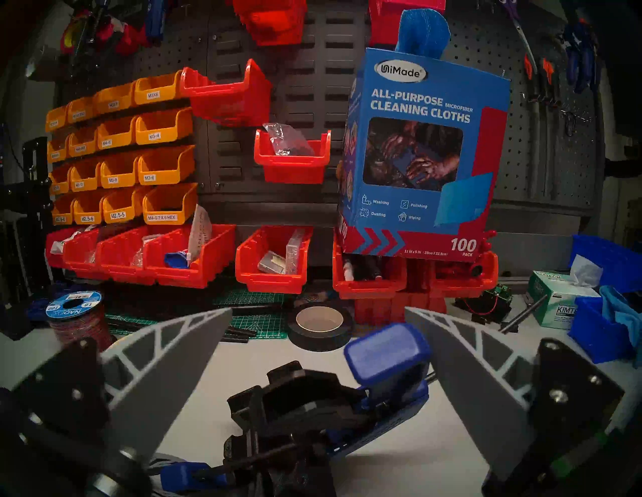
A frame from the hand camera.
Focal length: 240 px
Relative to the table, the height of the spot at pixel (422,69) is 37 centimetres.
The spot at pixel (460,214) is 21 centimetres above the table.
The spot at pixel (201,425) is 0 centimetres above the table.
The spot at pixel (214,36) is 54 centimetres above the table.
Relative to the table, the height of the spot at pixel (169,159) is 29 centimetres.
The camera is 26 centimetres above the table.
